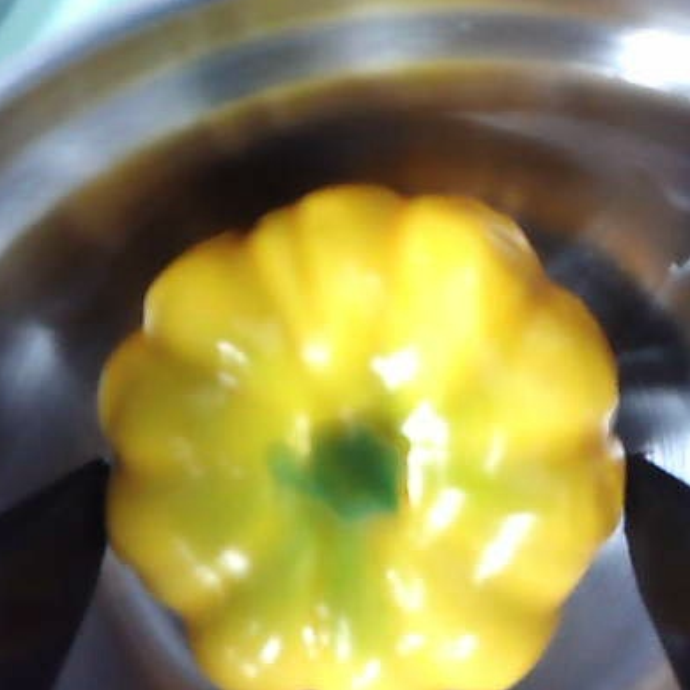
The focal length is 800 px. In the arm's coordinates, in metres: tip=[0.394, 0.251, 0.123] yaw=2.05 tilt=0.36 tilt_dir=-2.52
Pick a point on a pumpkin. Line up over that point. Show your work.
Pumpkin: pixel (363, 437)
Where the gripper would land: (372, 484)
Error right in the image ≈ 0.000 m
Error up in the image ≈ 0.013 m
Image right, in the arm's axes = (cos(yaw), sin(yaw)) = (cos(2.05), sin(2.05)) = (-0.461, 0.887)
Image up, in the arm's axes = (-sin(yaw), cos(yaw)) = (-0.887, -0.461)
Move = error right × image right + error up × image up = 0.000 × (-0.461, 0.887) + 0.013 × (-0.887, -0.461) = (-0.012, -0.006) m
Goal = tip + move = (0.394, 0.251) + (-0.012, -0.006) = (0.382, 0.245) m
Distance to move = √((-0.012)² + (-0.006)²) = 0.013 m
Lined up already (within 0.02 m)? 0.013 < 0.02, so yes
